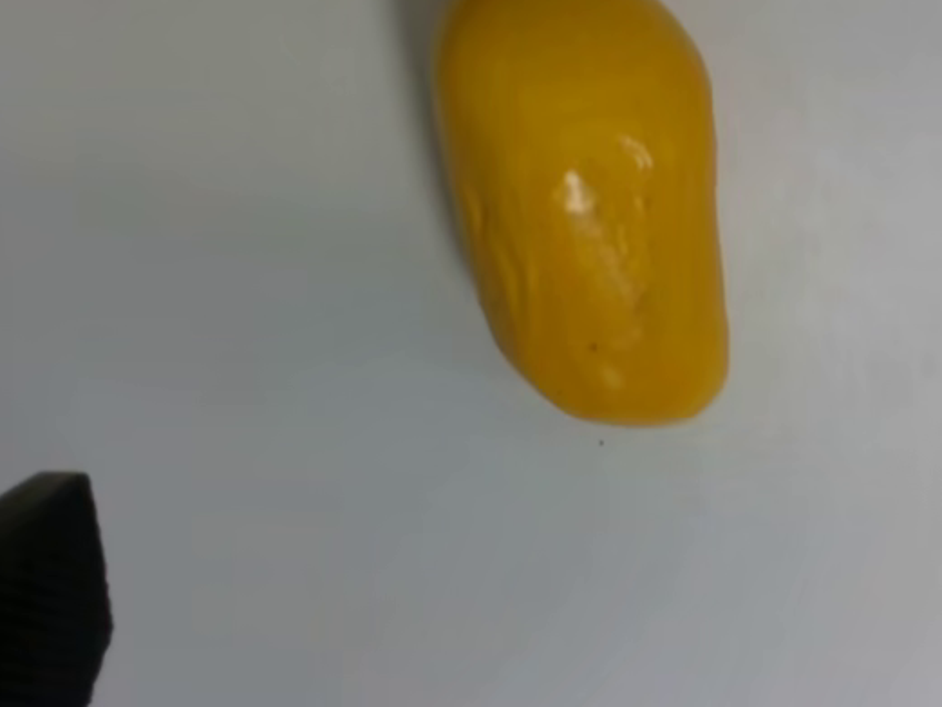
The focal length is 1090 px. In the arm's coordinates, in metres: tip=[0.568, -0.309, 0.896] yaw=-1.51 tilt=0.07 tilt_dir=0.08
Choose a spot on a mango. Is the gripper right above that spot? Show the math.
Mango: at (584, 181)
Going straight down, the gripper lands at: (555, 250)
Error right in the image ≈ 0.006 m
Error up in the image ≈ 0.015 m
Image right, in the arm's axes = (cos(yaw), sin(yaw)) = (cos(-1.51), sin(-1.51)) = (0.061, -0.998)
Image up, in the arm's axes = (-sin(yaw), cos(yaw)) = (0.998, 0.061)
Move = error right × image right + error up × image up = 0.006 × (0.061, -0.998) + 0.015 × (0.998, 0.061) = (0.015, -0.005) m
Goal = tip + move = (0.568, -0.309) + (0.015, -0.005) = (0.583, -0.314) m
Length of the move = √(0.015² + (-0.005)²) = 0.016 m
Lined up (within 0.02 m)? 0.016 < 0.02, so yes
